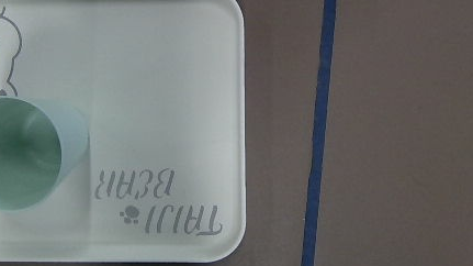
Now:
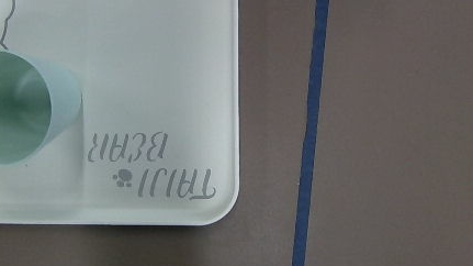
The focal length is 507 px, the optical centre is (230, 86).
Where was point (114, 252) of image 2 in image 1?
out of view
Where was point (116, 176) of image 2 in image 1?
[123, 213]
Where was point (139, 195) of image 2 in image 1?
[146, 231]
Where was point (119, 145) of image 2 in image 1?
[125, 182]
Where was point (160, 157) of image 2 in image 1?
[167, 194]
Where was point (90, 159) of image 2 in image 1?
[97, 196]
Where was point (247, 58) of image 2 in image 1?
[253, 96]
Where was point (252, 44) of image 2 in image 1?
[258, 82]
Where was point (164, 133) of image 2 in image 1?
[170, 170]
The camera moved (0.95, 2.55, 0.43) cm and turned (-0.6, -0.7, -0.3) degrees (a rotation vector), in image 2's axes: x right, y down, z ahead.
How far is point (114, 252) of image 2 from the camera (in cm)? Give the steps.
Same point in image 1: out of view, so can't triangulate
Depth by eye ≈ 41.8 cm
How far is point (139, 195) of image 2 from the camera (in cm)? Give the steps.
Same point in image 1: (146, 231)
Lens distortion: small
Corrected for the turn = (146, 231) rotated by (0.6, 0.7, 0.3) degrees = (152, 225)
Parallax in y = 225 - 195 = 30 px
Pixels from centre = 225 - 86 = 139 px
Depth = (focal length × move down - pixels from centre × move ahead) / parallax = (507 × 2.55 - 139 × 0.43) / 30 = (1292.85 - 59.77) / 30 = 1233.08 / 30 = 41.1 cm
